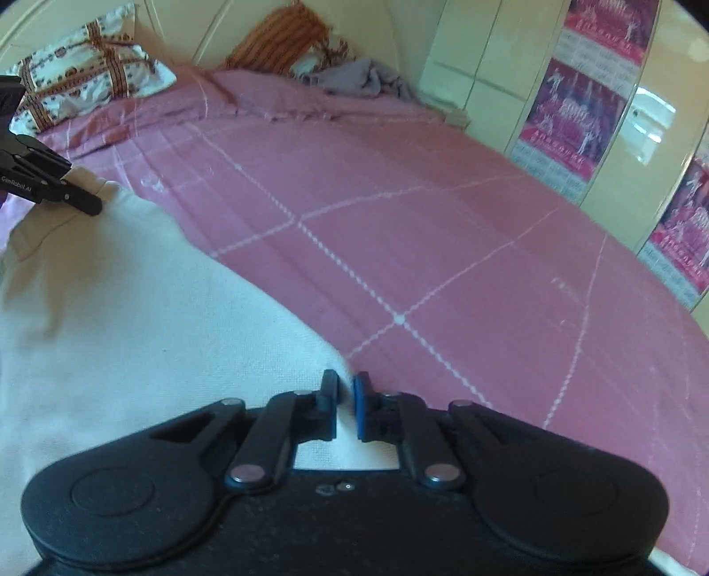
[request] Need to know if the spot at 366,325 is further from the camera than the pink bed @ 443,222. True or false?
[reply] False.
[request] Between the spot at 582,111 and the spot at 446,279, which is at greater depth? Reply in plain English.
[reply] The spot at 582,111 is more distant.
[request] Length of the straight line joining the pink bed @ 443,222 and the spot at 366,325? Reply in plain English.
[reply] I get 0.243 metres.
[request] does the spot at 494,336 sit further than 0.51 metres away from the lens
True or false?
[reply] False.
